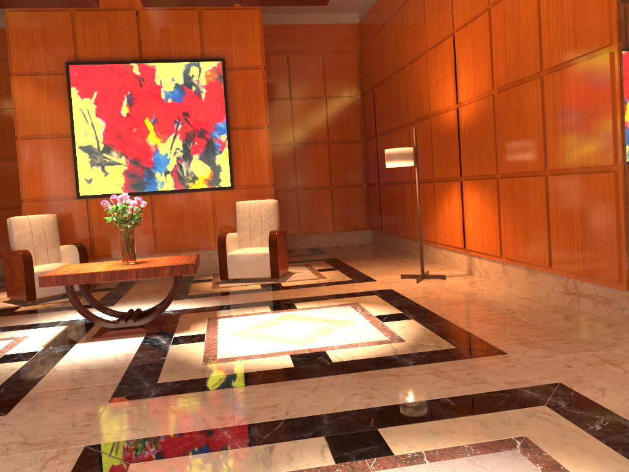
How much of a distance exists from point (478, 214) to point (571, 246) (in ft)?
5.00

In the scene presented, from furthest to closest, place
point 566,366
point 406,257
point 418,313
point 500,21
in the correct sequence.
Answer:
point 406,257 → point 500,21 → point 418,313 → point 566,366

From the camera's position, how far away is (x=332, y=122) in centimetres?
978

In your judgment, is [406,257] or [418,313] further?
[406,257]

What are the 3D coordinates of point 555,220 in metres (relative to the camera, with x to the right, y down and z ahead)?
(1.93, 0.05, 4.35)

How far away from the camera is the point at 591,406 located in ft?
8.08

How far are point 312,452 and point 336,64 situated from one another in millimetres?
8400

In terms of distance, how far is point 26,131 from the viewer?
22.7 feet

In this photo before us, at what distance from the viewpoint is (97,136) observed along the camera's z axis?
7.00 m

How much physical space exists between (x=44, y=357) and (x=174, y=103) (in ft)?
13.5

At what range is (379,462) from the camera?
2087 millimetres

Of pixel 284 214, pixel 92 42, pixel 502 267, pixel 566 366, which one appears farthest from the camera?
pixel 284 214

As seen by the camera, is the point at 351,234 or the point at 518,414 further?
the point at 351,234

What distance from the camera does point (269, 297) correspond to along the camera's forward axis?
18.0ft

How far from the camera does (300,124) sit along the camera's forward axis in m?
9.69

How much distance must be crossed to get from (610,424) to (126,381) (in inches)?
99.7

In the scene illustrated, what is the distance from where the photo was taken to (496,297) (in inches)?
189

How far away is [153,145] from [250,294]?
8.71 feet

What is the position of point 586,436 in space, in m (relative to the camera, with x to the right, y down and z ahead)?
(1.10, 0.89, 2.19)

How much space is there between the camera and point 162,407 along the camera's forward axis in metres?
2.77

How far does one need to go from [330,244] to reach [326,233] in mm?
218

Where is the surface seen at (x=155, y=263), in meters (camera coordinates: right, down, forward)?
(-1.32, 0.41, 4.49)

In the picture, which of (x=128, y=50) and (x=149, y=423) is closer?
(x=149, y=423)
